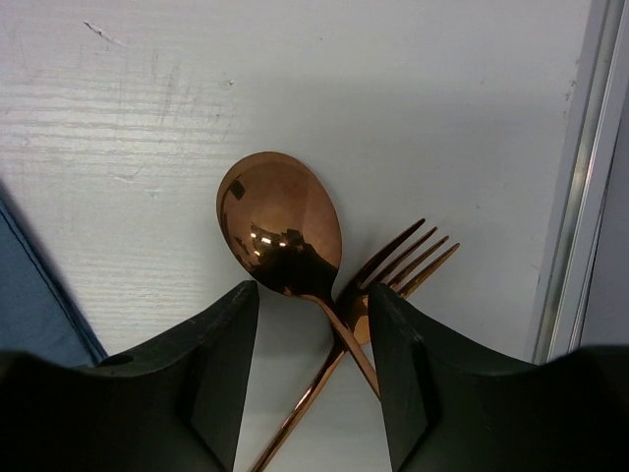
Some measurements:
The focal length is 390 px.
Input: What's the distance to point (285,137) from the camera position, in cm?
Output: 14.1 cm
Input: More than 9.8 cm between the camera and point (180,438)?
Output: No
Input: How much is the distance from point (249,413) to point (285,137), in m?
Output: 0.113 m
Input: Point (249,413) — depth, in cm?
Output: 16.1 cm
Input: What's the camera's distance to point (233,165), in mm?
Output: 139 mm
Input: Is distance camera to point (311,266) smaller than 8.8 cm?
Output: No
